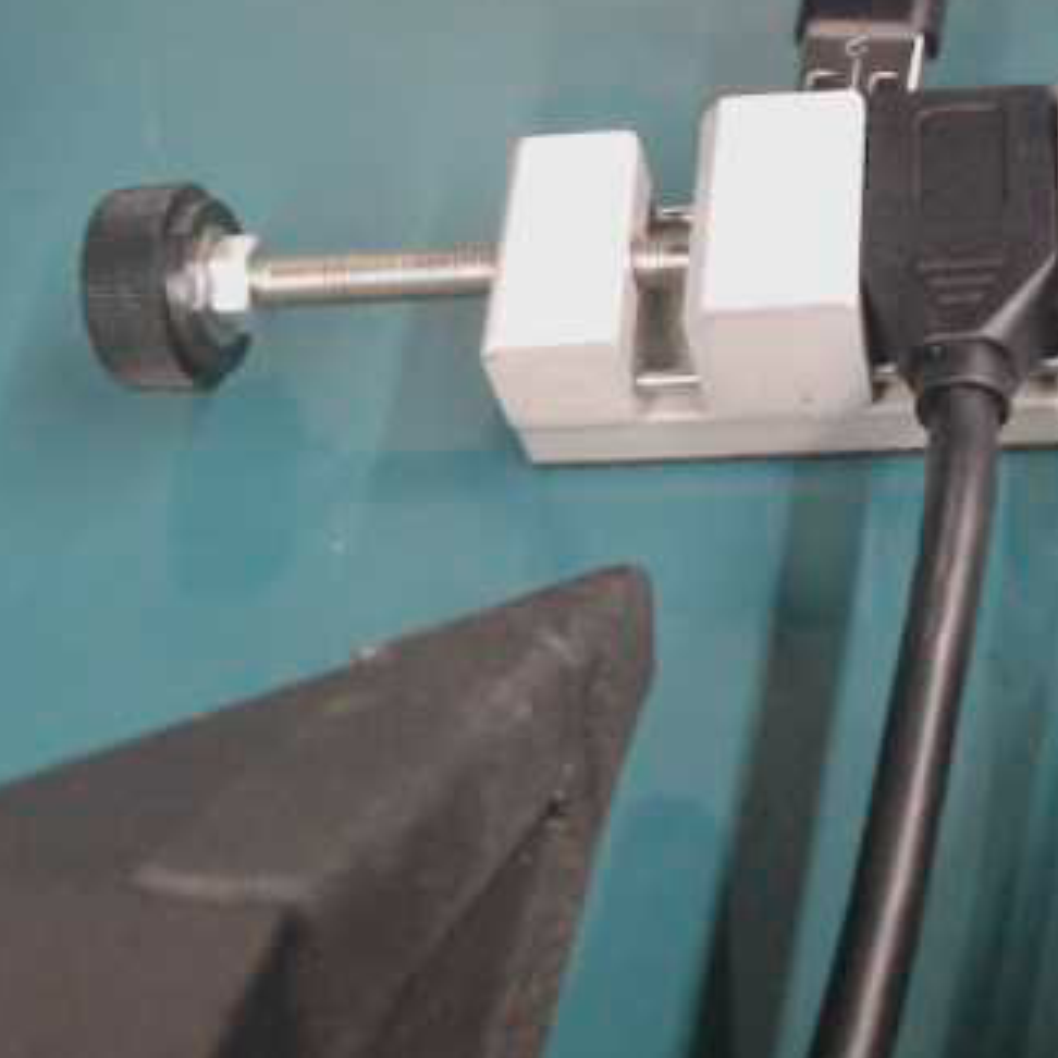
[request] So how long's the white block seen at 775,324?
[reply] 2.6 cm
